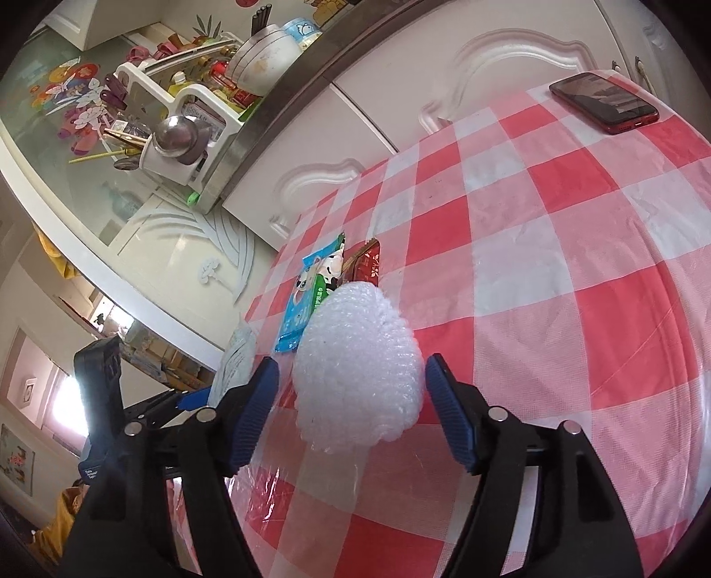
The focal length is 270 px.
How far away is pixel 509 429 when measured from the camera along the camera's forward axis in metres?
0.065

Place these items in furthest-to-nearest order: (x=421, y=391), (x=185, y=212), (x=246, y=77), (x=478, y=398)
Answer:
(x=185, y=212) → (x=246, y=77) → (x=421, y=391) → (x=478, y=398)

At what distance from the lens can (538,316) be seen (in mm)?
107

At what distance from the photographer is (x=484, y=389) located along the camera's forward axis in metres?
0.109

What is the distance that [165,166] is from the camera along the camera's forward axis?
0.420m

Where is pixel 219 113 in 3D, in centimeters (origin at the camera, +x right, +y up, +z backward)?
(-23.3, 31.1, -36.5)

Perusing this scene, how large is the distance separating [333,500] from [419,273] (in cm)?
16.0

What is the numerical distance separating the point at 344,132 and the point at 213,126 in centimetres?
26.7

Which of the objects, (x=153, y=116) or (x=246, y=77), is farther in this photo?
(x=153, y=116)

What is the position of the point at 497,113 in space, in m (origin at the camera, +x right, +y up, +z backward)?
(0.168, 0.203, -0.231)

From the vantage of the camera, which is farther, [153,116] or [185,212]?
[185,212]

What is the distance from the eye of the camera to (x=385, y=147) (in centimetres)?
37.6

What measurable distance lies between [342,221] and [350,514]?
0.320m

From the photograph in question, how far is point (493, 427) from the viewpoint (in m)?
0.068

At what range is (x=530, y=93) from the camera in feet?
0.672

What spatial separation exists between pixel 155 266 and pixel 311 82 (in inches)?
20.63

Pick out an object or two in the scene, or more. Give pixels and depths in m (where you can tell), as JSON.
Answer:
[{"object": "red-cased phone", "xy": [605, 102]}, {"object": "checked tablecloth", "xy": [556, 267], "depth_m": 0.111}, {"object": "white foam net", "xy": [360, 338]}]

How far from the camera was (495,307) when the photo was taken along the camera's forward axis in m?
0.129
